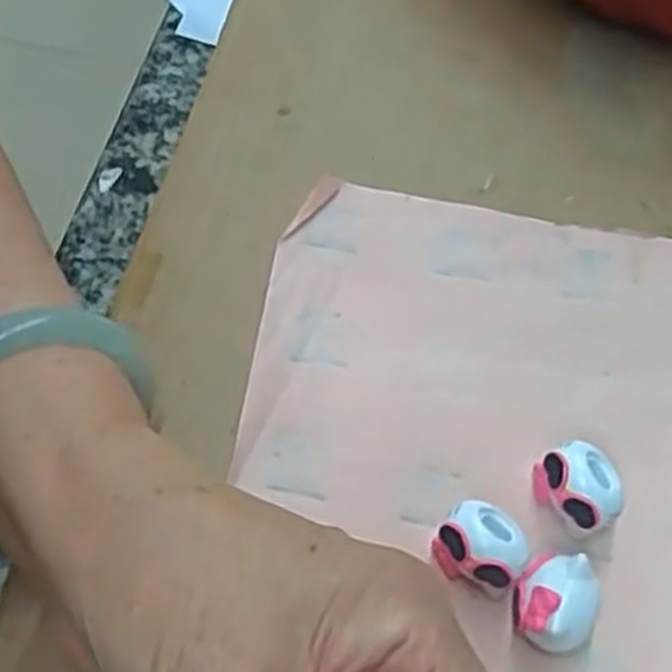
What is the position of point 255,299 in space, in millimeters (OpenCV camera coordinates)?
(-27, -12, 315)

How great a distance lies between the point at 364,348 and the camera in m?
0.310

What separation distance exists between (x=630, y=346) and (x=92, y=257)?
185 millimetres

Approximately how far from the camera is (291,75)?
14.33 inches

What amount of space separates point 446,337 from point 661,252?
83 millimetres

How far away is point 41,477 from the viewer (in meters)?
0.217

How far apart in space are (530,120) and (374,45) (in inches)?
2.75

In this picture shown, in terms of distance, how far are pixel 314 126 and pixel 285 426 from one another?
0.120m

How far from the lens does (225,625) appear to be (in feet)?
0.628

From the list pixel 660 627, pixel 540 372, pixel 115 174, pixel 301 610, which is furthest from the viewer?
pixel 115 174

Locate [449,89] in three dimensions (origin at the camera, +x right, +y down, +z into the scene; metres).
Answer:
(0.044, -0.096, 0.362)

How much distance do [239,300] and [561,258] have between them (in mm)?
111

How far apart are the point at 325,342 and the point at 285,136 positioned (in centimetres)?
8.8

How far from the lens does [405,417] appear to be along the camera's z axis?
0.301 meters

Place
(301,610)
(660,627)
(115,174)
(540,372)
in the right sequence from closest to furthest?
(301,610) → (660,627) → (540,372) → (115,174)

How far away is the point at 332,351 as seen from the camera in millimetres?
309

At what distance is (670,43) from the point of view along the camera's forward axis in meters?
0.362

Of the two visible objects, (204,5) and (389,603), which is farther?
(204,5)

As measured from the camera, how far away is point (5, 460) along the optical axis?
0.224 metres

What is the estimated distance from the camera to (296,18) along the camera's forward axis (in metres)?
0.373

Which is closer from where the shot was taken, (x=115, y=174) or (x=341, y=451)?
(x=341, y=451)

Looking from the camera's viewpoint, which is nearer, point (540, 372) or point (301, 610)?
point (301, 610)

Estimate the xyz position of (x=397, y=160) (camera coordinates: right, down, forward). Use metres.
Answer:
(0.022, -0.064, 0.345)
